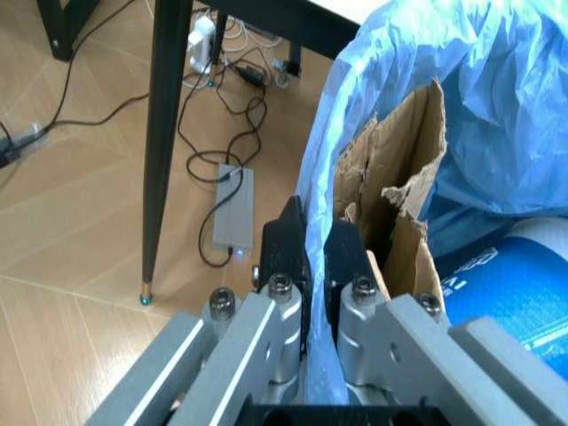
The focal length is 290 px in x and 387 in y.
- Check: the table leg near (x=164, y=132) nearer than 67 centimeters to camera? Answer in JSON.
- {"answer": true}
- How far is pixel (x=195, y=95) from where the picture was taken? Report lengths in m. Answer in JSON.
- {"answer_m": 1.242}
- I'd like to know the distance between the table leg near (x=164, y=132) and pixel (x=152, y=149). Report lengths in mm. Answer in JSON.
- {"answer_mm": 40}
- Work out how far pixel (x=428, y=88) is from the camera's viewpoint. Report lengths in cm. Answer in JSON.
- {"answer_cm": 14.6}
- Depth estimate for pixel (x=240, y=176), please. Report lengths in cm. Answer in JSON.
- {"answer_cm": 108.0}
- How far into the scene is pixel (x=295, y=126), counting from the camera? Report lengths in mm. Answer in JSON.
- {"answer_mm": 1342}
